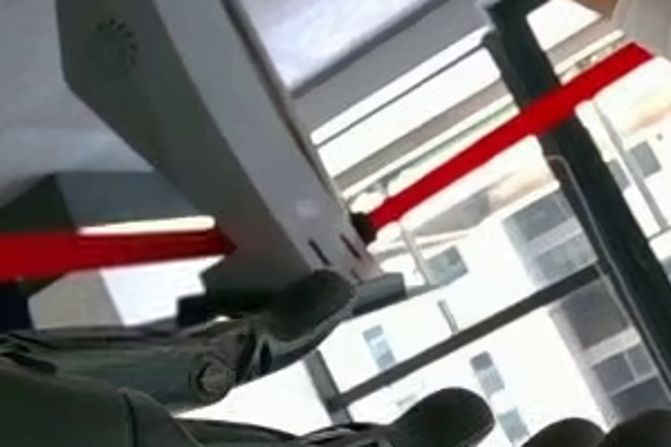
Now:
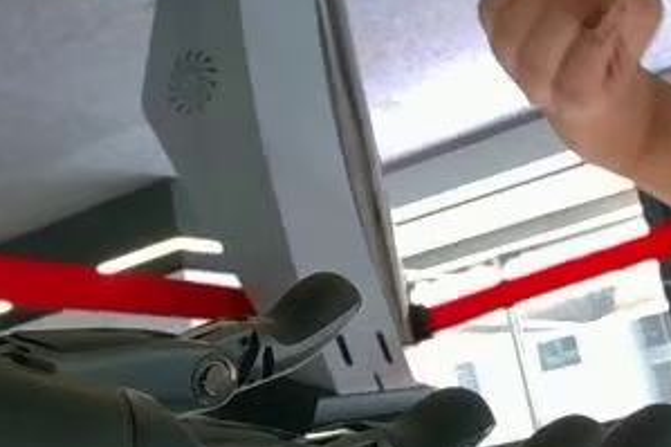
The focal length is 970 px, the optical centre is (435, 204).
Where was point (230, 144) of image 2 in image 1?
[164, 99]
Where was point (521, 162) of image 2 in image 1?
[390, 88]
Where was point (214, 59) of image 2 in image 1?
[128, 24]
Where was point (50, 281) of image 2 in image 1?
[48, 248]
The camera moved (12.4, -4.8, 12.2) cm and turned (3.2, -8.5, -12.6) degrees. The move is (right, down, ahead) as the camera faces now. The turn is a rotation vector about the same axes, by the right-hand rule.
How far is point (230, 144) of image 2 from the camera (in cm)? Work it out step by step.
Match in image 1: (164, 99)
Lens distortion: small
With the camera's turn undone = (164, 99) rotated by (-3.2, 8.5, 12.6) degrees = (336, 116)
Parallax in x = 336 − 230 = 106 px
Pixels from centre = 336 − 435 = -99 px
Depth = (focal length × move right − pixels from centre × move ahead) / parallax = (970 × 12.4 − (-99) × 12.2) / 106 = (12028 − (-1207.8)) / 106 = 13235.8 / 106 = 124.9 cm
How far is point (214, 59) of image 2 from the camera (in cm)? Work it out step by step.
Match in image 1: (128, 24)
Lens distortion: small
With the camera's turn undone = (128, 24) rotated by (-3.2, 8.5, 12.6) degrees = (320, 40)
Parallax in x = 320 − 214 = 106 px
Pixels from centre = 320 − 435 = -115 px
Depth = (focal length × move right − pixels from centre × move ahead) / parallax = (970 × 12.4 − (-115) × 12.2) / 106 = (12028 − (-1403)) / 106 = 13431 / 106 = 126.7 cm
